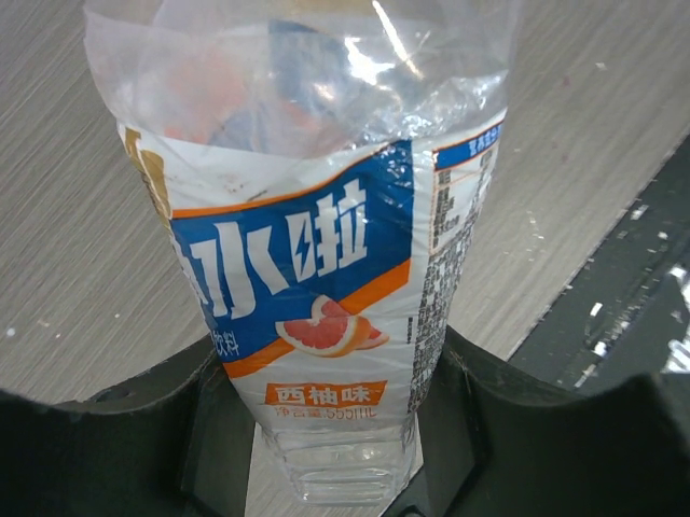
Looking through the camera, the point at <77, 250> is about 0.375 m away.
The estimated depth of the point at <483, 232> from the camera is 0.370 m.
In camera coordinates, the point at <46, 409> has a depth of 0.041 m.
